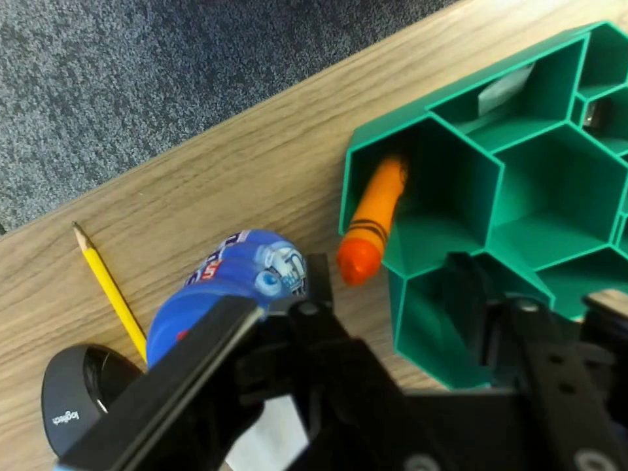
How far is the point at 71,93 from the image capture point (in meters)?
1.046

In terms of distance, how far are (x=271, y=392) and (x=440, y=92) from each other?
153mm

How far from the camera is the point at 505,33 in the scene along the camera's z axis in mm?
231

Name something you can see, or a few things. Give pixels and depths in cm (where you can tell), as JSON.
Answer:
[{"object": "green organizer", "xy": [498, 167]}, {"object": "yellow pencil", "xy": [110, 288], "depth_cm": 29.2}, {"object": "orange crayon", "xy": [374, 216], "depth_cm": 17.2}]

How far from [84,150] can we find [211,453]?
1136 millimetres

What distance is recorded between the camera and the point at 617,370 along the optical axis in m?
0.115

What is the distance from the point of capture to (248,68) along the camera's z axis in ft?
3.230

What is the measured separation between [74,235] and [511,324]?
0.261 meters

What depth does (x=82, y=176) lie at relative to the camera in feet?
3.618

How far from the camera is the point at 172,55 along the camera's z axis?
3.266ft

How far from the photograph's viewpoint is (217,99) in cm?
101.2

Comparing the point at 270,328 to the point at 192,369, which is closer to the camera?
the point at 192,369

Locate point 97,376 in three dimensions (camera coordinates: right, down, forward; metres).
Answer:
(-0.134, 0.087, 0.295)

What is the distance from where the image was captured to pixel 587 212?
215 millimetres

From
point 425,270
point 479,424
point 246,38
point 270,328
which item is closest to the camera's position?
point 479,424

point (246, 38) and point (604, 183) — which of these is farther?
point (246, 38)

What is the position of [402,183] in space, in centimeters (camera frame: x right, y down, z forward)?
(3.7, -2.2, 20.1)

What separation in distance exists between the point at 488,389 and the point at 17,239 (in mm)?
297
